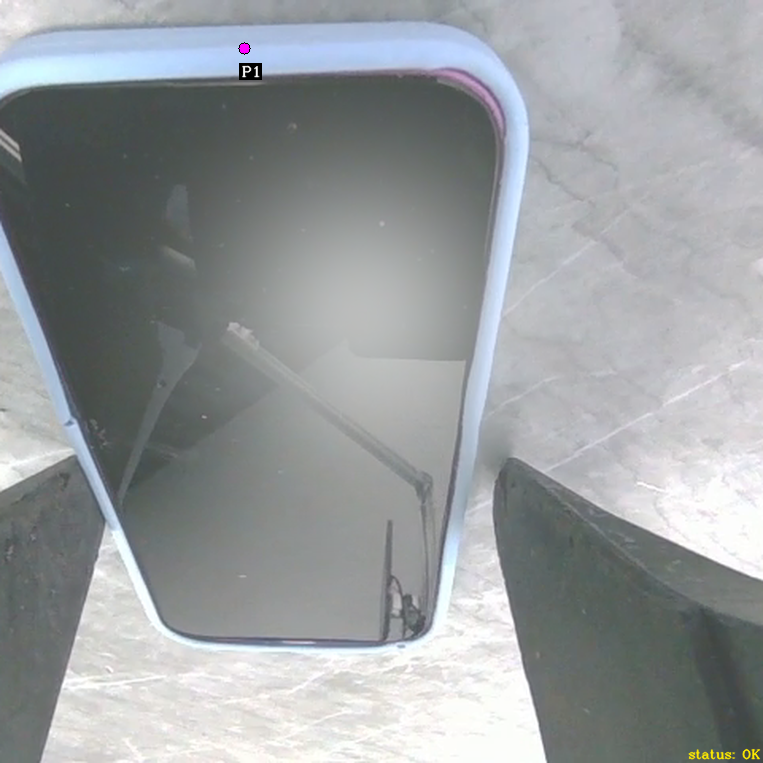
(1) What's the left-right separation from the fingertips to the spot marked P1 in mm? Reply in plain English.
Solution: The left/right gap between the gripper fingers and the spot marked P1 measures 4 mm to the left.
